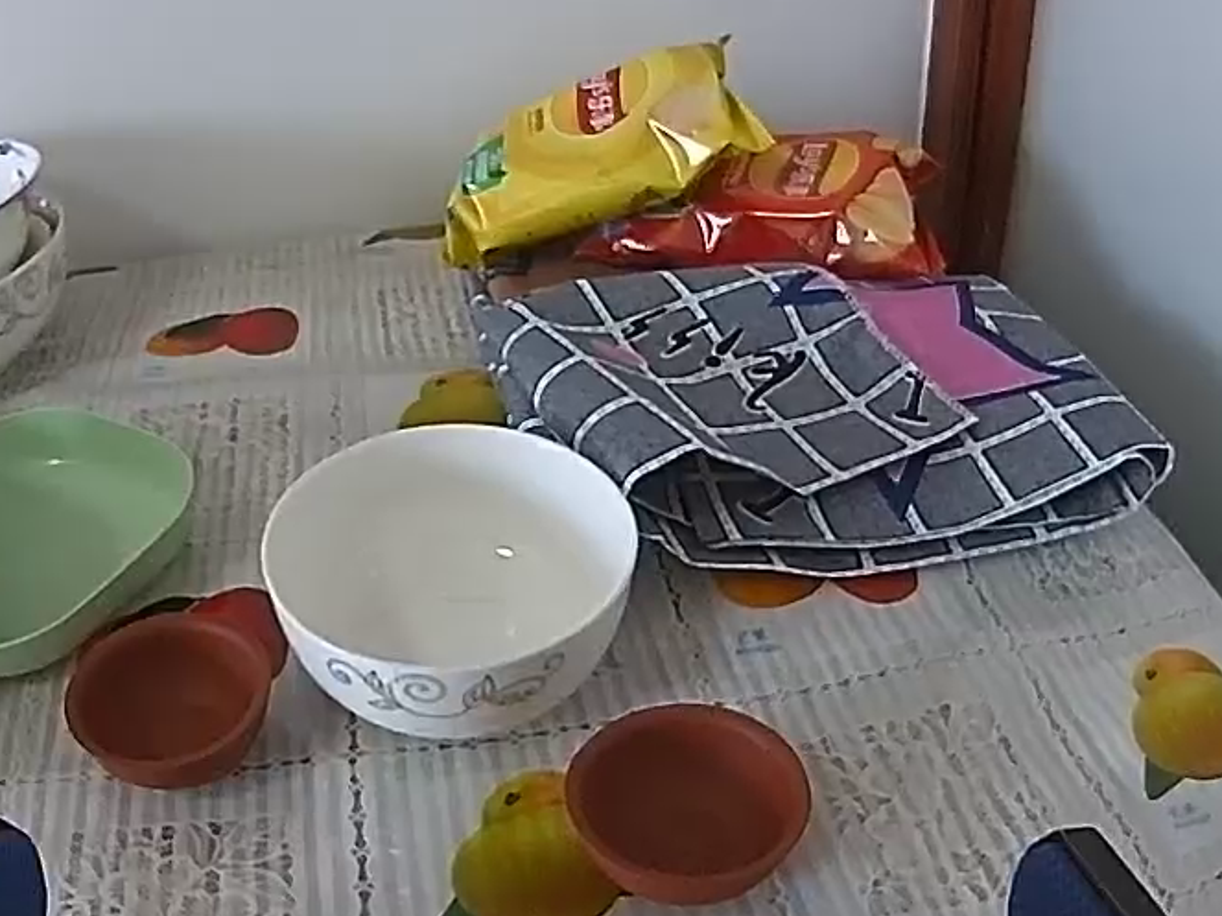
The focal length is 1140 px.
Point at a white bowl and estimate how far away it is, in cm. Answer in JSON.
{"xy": [439, 568], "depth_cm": 42.4}
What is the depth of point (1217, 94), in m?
0.515
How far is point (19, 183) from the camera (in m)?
0.593
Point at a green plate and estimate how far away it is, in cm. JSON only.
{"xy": [82, 502], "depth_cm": 49.0}
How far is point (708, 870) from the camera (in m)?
0.317
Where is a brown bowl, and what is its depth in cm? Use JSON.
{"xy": [686, 800], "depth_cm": 33.9}
